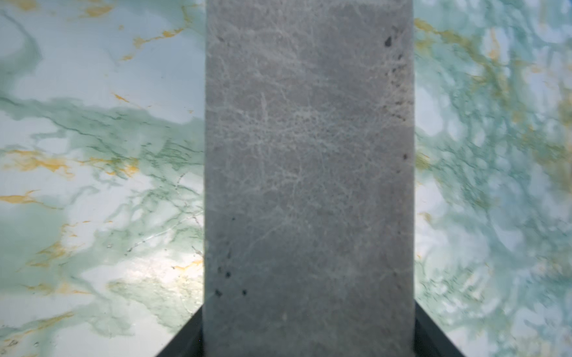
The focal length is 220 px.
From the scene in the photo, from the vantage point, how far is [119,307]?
0.559ft

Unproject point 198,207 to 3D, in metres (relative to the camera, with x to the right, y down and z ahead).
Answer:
(-0.065, 0.020, 0.173)

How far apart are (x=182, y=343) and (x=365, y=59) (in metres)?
0.104

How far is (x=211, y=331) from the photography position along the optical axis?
0.071m

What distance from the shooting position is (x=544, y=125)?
0.277 m

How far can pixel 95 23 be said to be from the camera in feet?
0.492

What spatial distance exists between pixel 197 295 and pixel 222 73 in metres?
0.170

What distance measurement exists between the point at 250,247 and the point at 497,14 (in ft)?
1.216

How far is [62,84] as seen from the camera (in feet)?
0.489

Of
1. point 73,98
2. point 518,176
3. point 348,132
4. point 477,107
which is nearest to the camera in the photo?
point 348,132

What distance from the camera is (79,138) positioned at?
0.154m

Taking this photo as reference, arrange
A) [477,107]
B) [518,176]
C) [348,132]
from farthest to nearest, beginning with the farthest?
1. [518,176]
2. [477,107]
3. [348,132]

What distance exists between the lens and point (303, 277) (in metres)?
0.069

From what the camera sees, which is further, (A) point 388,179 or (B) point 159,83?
(B) point 159,83

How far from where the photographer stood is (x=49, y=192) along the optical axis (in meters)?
0.156

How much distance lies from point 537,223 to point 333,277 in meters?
0.433

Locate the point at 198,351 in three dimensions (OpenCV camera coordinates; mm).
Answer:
(-30, 57, 82)

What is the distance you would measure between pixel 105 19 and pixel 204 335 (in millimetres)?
187

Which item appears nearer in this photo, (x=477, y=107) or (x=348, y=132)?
(x=348, y=132)

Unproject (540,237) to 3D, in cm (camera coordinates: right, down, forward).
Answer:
(39.2, 8.7, 30.4)

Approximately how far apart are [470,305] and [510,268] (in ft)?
0.289

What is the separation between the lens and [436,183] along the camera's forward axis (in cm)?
23.4

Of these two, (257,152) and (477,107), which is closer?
(257,152)
